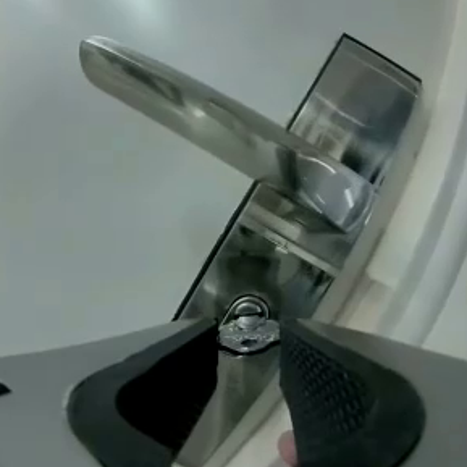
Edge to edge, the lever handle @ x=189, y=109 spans 0.02 metres.
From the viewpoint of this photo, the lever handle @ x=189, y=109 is 0.08 metres away.
